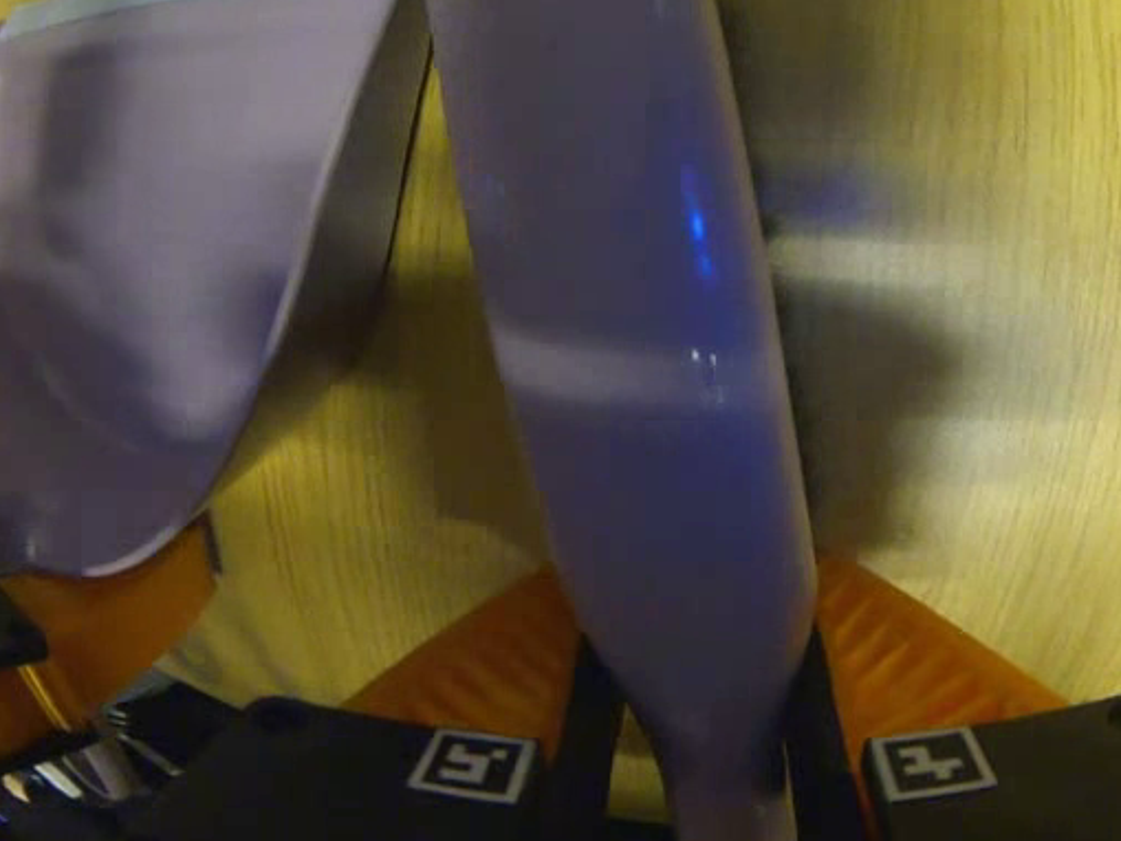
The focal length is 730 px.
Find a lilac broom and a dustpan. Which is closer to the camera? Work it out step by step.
Lilac broom: at (626, 241), depth ~ 7.9 cm
Dustpan: at (131, 219), depth ~ 15.0 cm
Depths: 7.9 < 15.0
Closer: lilac broom
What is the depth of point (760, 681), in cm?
9.1
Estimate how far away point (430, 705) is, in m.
0.08
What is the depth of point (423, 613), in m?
0.16
